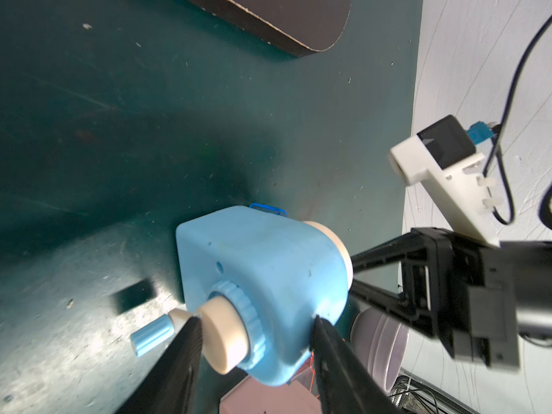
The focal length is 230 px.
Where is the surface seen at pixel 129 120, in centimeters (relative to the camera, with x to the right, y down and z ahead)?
(-6.8, -3.7, 10.1)

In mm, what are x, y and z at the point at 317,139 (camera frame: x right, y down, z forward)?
(37, -58, 218)

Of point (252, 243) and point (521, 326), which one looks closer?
point (252, 243)

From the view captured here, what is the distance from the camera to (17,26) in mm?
71

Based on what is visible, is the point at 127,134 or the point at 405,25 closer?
the point at 127,134

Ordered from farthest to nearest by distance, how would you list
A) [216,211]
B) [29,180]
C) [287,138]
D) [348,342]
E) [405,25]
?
[348,342]
[405,25]
[287,138]
[216,211]
[29,180]

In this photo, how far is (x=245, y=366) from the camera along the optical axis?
9.2 cm

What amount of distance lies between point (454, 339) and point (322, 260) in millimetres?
110

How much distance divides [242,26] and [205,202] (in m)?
0.099

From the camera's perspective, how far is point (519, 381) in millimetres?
577

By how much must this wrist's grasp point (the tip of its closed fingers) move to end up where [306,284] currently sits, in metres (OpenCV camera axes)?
(0.020, -0.019, 0.002)

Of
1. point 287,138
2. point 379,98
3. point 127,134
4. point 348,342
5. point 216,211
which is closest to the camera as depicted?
point 127,134

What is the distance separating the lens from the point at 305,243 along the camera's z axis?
0.113 meters

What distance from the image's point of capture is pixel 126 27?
94 mm

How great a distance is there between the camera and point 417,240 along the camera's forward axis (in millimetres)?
181

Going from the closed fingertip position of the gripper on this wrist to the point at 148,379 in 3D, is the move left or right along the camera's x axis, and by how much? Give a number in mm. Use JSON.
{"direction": "left", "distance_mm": 27}

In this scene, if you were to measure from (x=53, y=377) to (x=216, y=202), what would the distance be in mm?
108

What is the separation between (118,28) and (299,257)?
0.121 metres

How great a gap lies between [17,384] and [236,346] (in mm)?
95

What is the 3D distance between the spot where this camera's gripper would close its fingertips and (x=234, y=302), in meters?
0.018

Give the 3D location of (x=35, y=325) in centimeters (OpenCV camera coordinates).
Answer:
(-10.0, 4.6, 8.9)

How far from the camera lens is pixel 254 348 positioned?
0.284ft

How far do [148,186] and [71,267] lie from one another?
0.151ft

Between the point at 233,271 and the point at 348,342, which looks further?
the point at 348,342

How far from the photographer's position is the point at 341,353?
0.252 ft

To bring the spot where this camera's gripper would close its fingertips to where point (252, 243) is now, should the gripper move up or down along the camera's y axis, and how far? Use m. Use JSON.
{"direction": "up", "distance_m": 0.033}

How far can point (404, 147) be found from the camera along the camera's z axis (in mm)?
173
